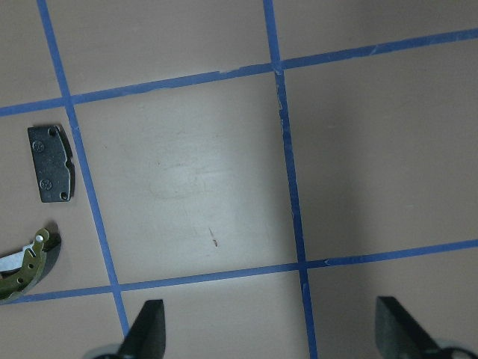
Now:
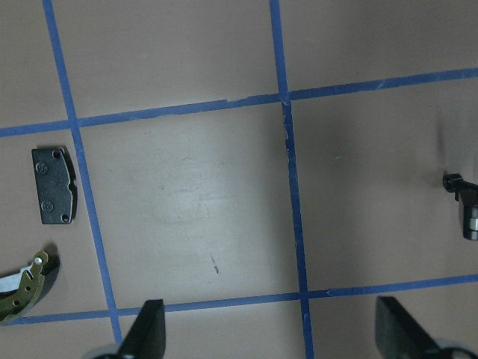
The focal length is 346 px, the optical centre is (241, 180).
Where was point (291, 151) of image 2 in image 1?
[285, 121]
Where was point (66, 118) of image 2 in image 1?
[59, 96]
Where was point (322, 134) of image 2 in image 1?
[316, 103]
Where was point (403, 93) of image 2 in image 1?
[397, 58]
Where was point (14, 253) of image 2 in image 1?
[16, 232]
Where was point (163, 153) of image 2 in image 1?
[158, 128]
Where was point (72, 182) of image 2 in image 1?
[69, 160]
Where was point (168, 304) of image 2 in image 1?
[169, 278]
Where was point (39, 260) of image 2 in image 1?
[41, 238]
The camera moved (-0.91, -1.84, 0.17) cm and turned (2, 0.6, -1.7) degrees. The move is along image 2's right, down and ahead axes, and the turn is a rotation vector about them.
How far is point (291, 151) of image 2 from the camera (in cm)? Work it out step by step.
Same point in image 1: (285, 121)
Lens distortion: small
Without the rotation = (285, 121) rotated by (-2, -0.6, 1.7) degrees = (283, 135)
Shift in y = 135 − 151 = -16 px
Pixels from centre = 135 − 180 = -45 px
Depth = (focal length × move down − pixels from centre × move ahead) ÷ shift = (346 × (-1.84) − (-45) × 0.17) ÷ (-16) = (-636.64 − (-7.65)) ÷ (-16) = -628.99 ÷ (-16) = 39.3 cm
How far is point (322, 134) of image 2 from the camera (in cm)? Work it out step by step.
Same point in image 1: (316, 103)
Lens distortion: small
Without the rotation = (316, 103) rotated by (-2, -0.6, 1.7) degrees = (314, 118)
Shift in y = 118 − 134 = -16 px
Pixels from centre = 118 − 180 = -62 px
Depth = (focal length × move down − pixels from centre × move ahead) ÷ shift = (346 × (-1.84) − (-62) × 0.17) ÷ (-16) = (-636.64 − (-10.54)) ÷ (-16) = -626.1 ÷ (-16) = 39.1 cm
